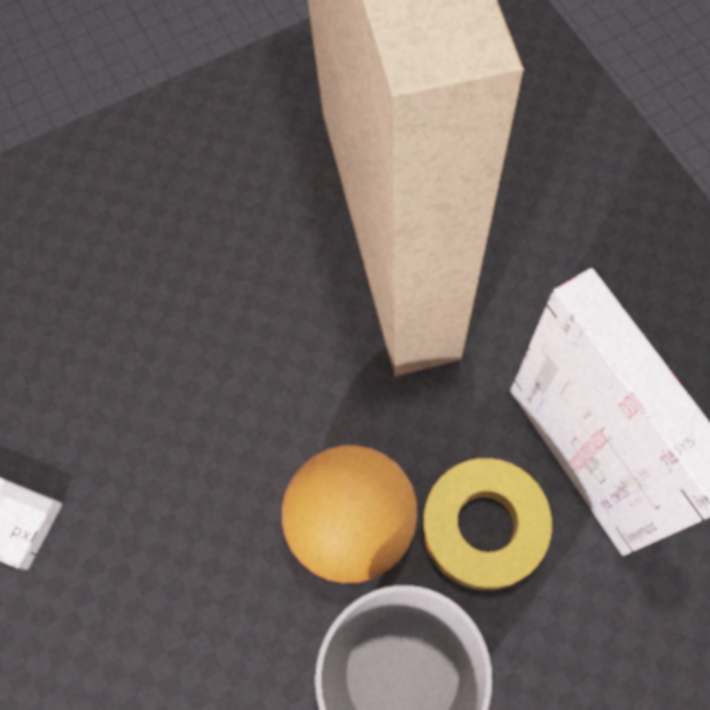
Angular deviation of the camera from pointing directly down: 21 deg
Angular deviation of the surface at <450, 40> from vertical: 90 deg
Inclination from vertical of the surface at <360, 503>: 79 deg
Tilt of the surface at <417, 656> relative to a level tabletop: 0 deg
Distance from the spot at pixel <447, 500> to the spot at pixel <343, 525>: 0.07 meters
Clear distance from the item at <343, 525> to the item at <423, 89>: 0.05 meters
